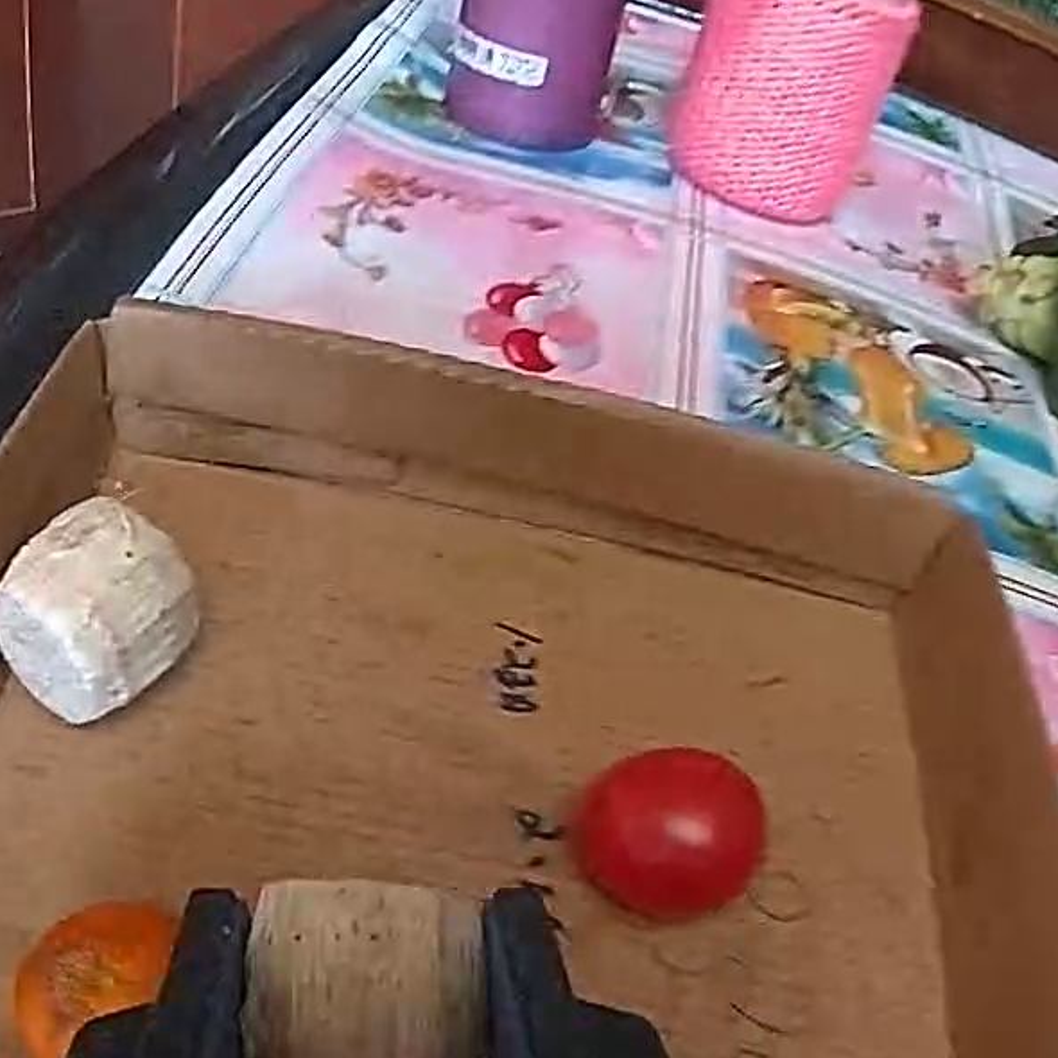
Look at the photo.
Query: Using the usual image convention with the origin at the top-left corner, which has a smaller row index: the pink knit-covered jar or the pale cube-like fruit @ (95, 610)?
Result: the pink knit-covered jar
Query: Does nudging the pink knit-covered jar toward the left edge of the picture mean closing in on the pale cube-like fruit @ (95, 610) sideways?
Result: yes
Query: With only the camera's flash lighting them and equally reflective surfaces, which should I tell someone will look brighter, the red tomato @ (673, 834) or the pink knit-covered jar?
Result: the red tomato
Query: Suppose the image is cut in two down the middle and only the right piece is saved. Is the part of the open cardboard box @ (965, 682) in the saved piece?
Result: yes
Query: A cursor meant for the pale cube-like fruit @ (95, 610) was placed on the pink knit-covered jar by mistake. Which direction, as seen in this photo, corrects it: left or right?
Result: left
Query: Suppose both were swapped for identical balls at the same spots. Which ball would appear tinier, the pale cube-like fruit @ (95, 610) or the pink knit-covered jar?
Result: the pink knit-covered jar
